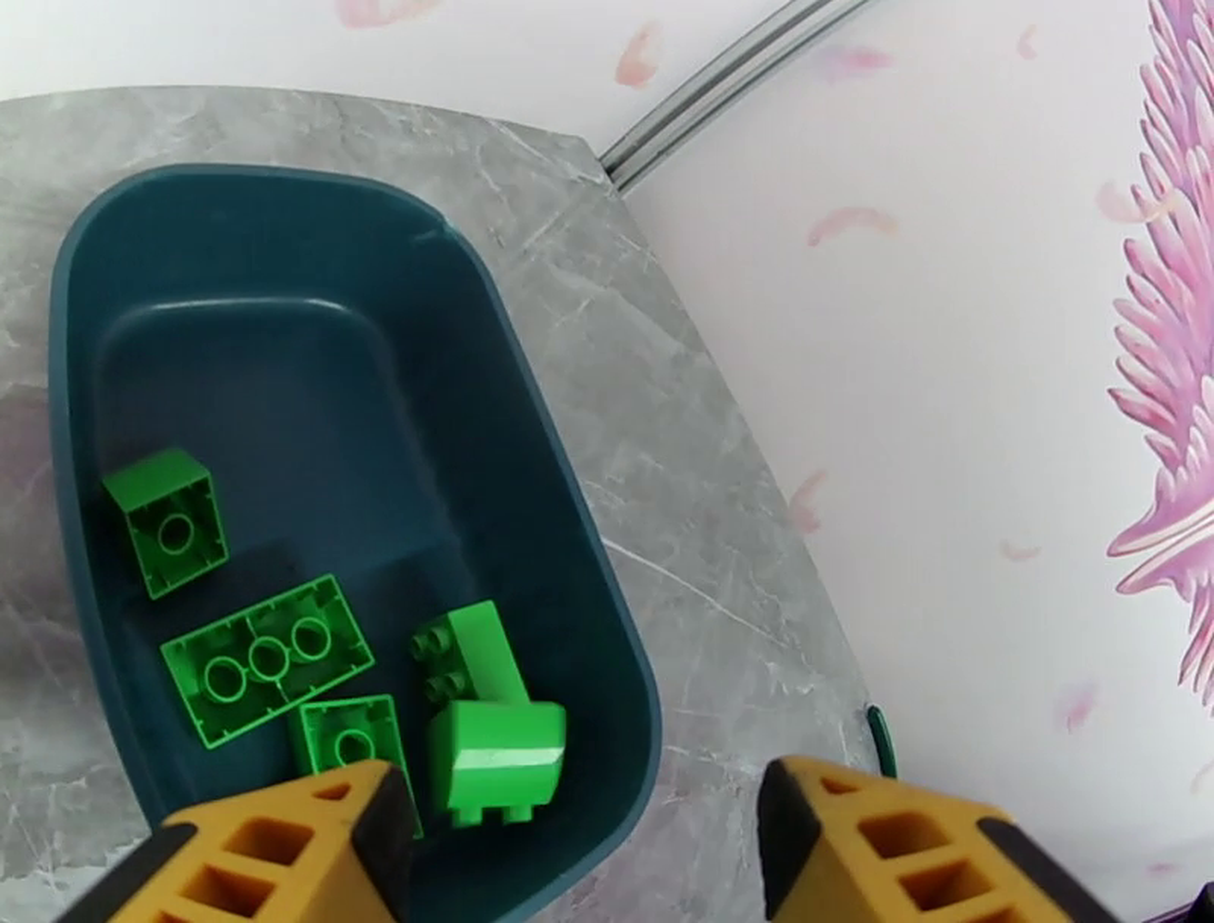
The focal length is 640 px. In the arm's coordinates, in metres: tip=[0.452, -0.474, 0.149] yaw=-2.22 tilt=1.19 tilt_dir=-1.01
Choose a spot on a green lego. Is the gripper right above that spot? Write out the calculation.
Green lego: pixel (161, 495)
Spot straight below the gripper: (322, 791)
Error right in the image ≈ -0.074 m
Error up in the image ≈ 0.067 m
Image right, in the arm's axes = (cos(yaw), sin(yaw)) = (cos(-2.22), sin(-2.22)) = (-0.605, -0.797)
Image up, in the arm's axes = (-sin(yaw), cos(yaw)) = (0.797, -0.605)
Move = error right × image right + error up × image up = -0.074 × (-0.605, -0.797) + 0.067 × (0.797, -0.605) = (0.098, 0.018) m
Target = tip + move = (0.452, -0.474) + (0.098, 0.018) = (0.550, -0.456) m
Length of the move = √(0.098² + 0.018²) = 0.100 m
Lined up (within 0.02 m)? 0.100 ≥ 0.02, so no
